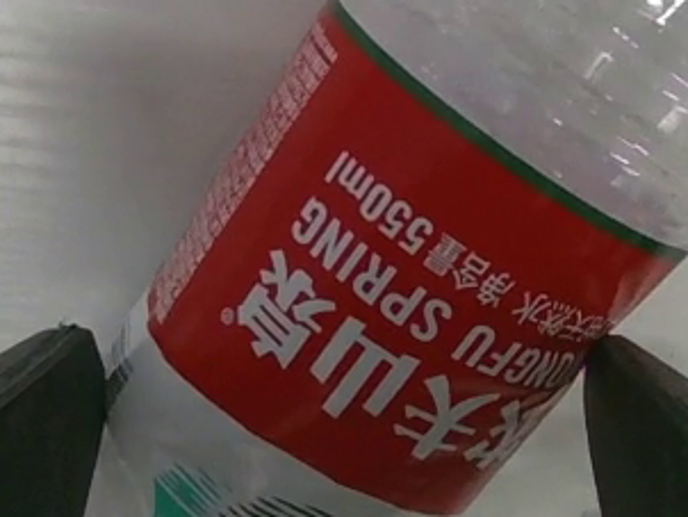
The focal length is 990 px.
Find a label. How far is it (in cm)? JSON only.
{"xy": [395, 285], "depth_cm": 12.5}
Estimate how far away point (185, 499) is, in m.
0.14
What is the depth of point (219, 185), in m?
0.14
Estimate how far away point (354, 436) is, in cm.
13.2
